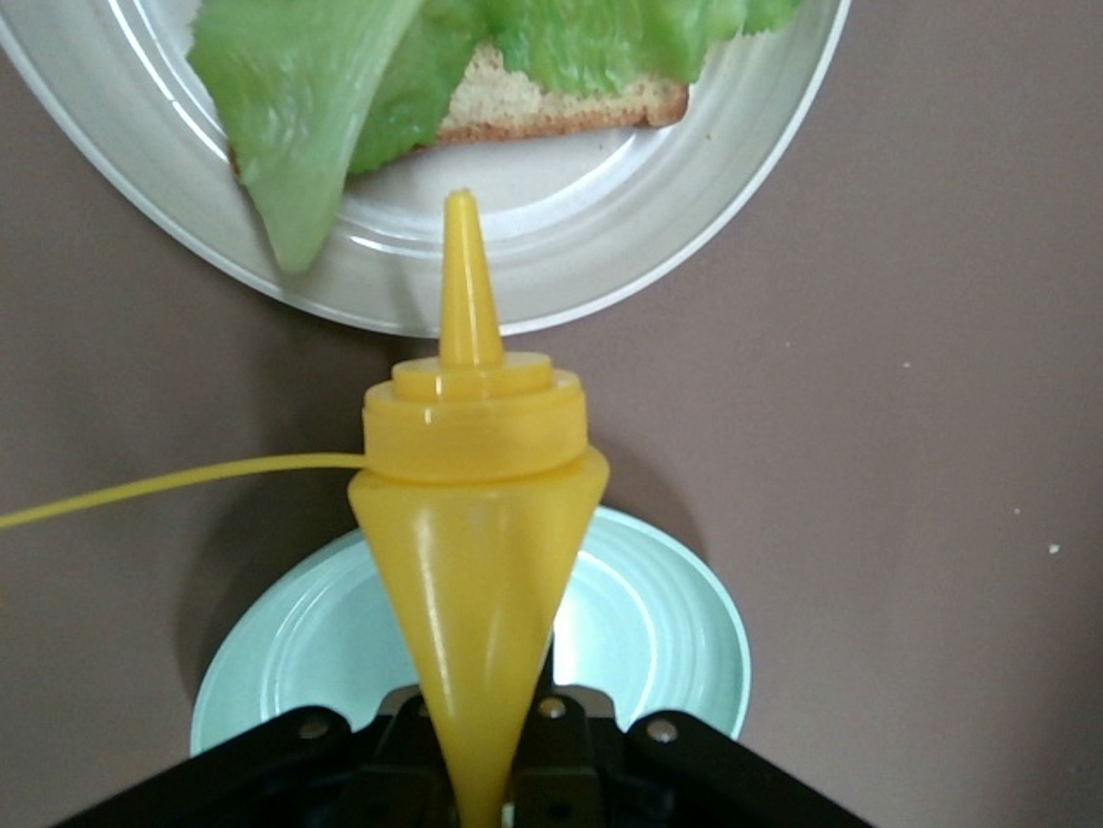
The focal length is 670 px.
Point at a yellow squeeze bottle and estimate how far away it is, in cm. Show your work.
Position in the image: (476, 490)
Endpoints: (357, 476), (579, 545)
Size in pixels = √((579 - 357)² + (545 - 476)²) = 232 px
Real size ≈ 3.9 cm
Distance from the camera = focal length · real size / size in pixels = 670 · 3.9 / 232 = 11.3 cm
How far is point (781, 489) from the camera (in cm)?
26.0
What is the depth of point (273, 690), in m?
0.23
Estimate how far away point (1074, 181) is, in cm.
23.6
